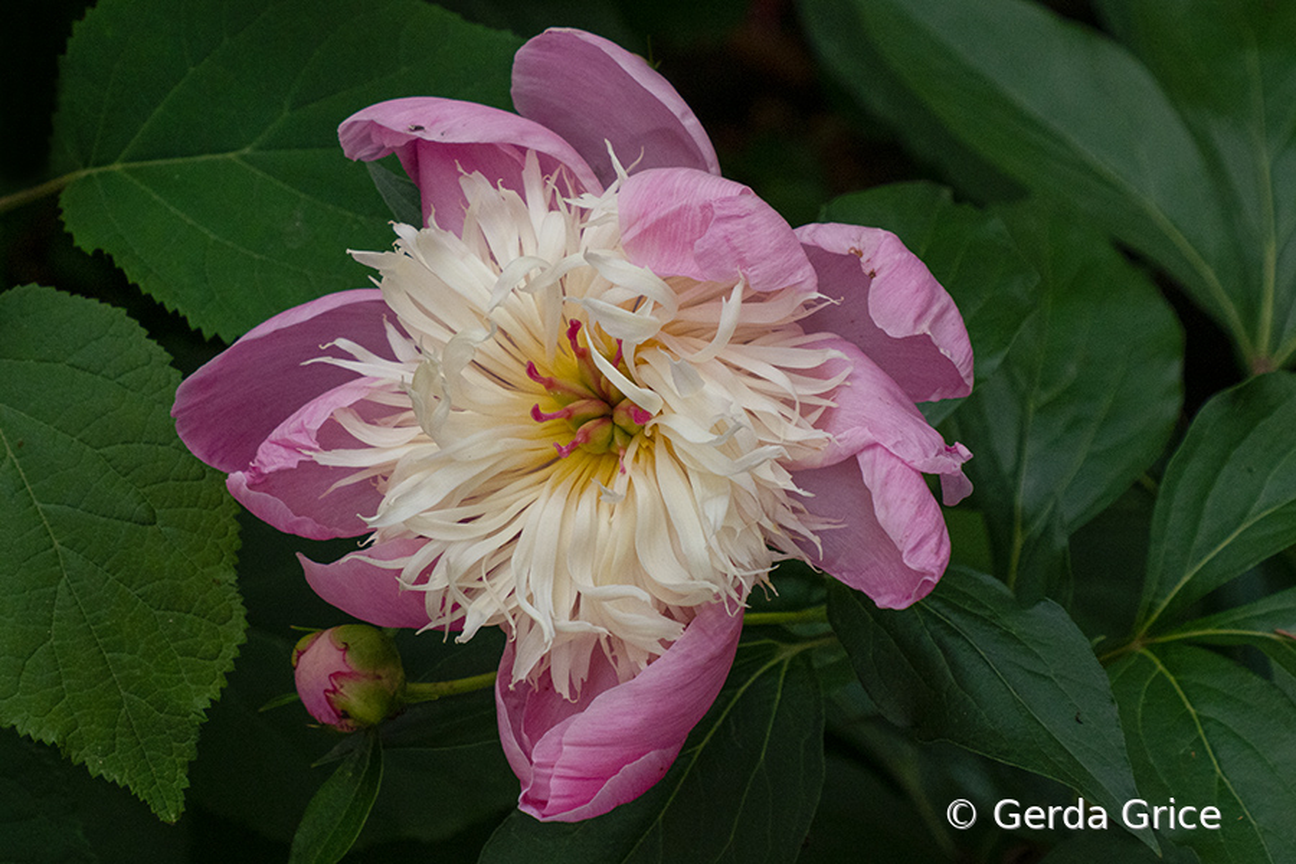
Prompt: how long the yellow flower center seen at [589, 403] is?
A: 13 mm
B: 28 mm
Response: B

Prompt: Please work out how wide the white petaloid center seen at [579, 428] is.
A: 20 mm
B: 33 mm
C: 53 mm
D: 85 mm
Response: D

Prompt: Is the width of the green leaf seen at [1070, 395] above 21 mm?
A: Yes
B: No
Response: A

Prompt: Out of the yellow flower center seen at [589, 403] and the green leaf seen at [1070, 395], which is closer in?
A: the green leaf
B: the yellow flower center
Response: B

